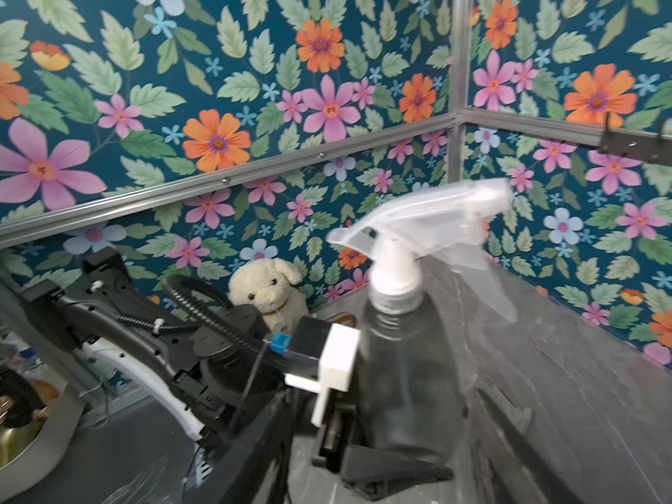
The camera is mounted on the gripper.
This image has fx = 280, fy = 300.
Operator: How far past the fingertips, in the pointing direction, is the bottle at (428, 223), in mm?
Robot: Roughly 65 mm
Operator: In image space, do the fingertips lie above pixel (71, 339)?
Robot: No
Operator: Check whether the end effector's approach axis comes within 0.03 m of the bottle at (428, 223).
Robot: No
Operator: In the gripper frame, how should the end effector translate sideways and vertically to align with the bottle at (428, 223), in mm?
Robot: Right by 26 mm and up by 36 mm
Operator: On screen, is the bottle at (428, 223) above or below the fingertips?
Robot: Above
